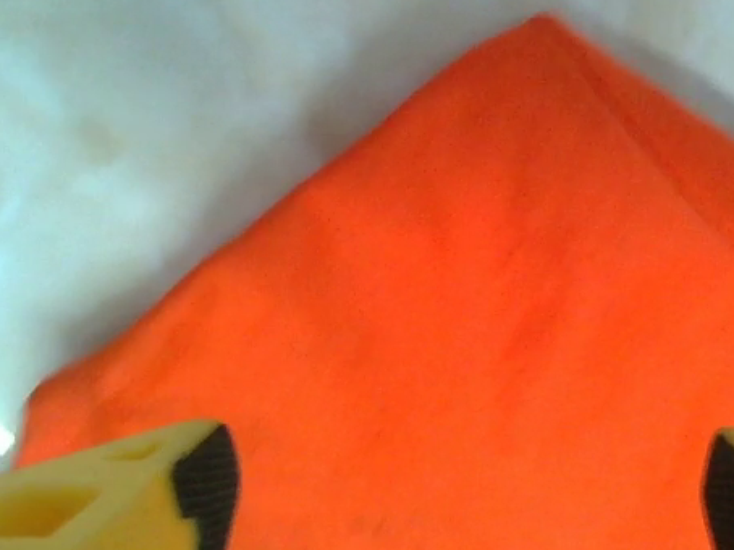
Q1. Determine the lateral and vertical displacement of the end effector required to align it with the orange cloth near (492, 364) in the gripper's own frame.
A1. 0.6 centimeters to the right and 3.6 centimeters down

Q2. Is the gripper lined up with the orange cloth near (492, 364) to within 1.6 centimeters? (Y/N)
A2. N

